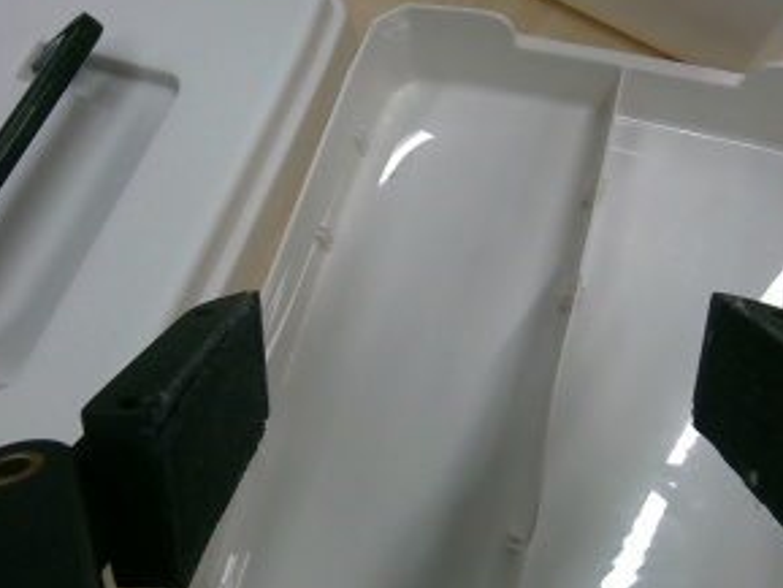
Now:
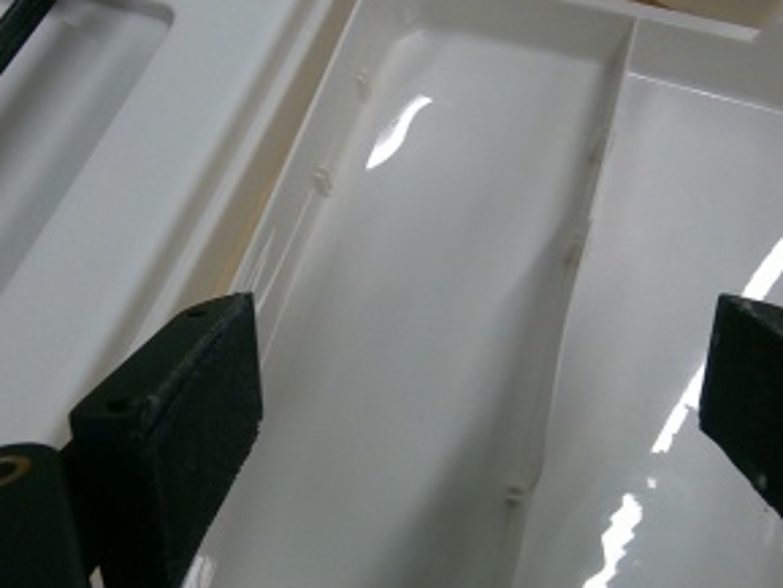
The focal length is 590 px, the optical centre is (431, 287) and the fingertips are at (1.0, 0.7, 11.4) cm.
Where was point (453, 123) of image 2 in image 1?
[451, 171]
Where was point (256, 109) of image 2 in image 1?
[259, 171]
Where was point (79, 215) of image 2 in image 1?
[98, 282]
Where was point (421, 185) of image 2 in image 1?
[420, 235]
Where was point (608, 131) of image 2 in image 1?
[599, 178]
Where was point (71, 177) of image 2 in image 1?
[89, 243]
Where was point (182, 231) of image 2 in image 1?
[193, 292]
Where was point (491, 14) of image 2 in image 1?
[483, 66]
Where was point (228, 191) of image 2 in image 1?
[235, 250]
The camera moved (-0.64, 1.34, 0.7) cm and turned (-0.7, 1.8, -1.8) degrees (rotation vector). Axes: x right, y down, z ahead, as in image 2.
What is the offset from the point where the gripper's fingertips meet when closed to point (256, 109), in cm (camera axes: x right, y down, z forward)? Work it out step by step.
In image 1: (259, 171)
Lens distortion: small
Corrected for the turn = (259, 171) rotated by (0.7, -1.8, 1.8) degrees = (242, 157)
Shift in y = 157 − 109 = 48 px
Pixels from centre = 157 − 287 = -130 px
Depth = (focal length × move down − pixels from centre × move ahead) ÷ shift = (590 × 1.34 − (-130) × 0.7) ÷ 48 = (790.6 − (-91)) ÷ 48 = 881.6 ÷ 48 = 18.4 cm
Right of the camera = (x − centre x) × depth ÷ focal length = (256 − 431) × 18.4 ÷ 590 = -5.5 cm
Down from the camera = (y − centre y) × depth ÷ focal length = (109 − 287) × 18.4 ÷ 590 = -5.6 cm
From the fingertips = (right, down, depth) − fingertips = (-5.5, -5.6, 18.4) − (1.0, 0.7, 11.4) = (-6.5, -6.3, 7.0) cm
If I closed now, would that point be between the fingertips? no
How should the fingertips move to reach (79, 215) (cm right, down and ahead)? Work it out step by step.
In image 1: (98, 282)
Lens distortion: small
Corrected for the turn = (98, 282) rotated by (0.7, -1.8, 1.8) degrees = (73, 264)
Shift in y = 264 − 215 = 49 px
Pixels from centre = 264 − 287 = -23 px
Depth = (focal length × move down − pixels from centre × move ahead) ÷ shift = (590 × 1.34 − (-23) × 0.7) ÷ 49 = (790.6 − (-16.1)) ÷ 49 = 806.7 ÷ 49 = 16.5 cm
Right of the camera = (x − centre x) × depth ÷ focal length = (79 − 431) × 16.5 ÷ 590 = -9.8 cm
Down from the camera = (y − centre y) × depth ÷ focal length = (215 − 287) × 16.5 ÷ 590 = -2.0 cm
From the fingertips = (right, down, depth) − fingertips = (-9.8, -2.0, 16.5) − (1.0, 0.7, 11.4) = (-10.8, -2.7, 5.1) cm
If I closed now, would that point be between the fingertips? no
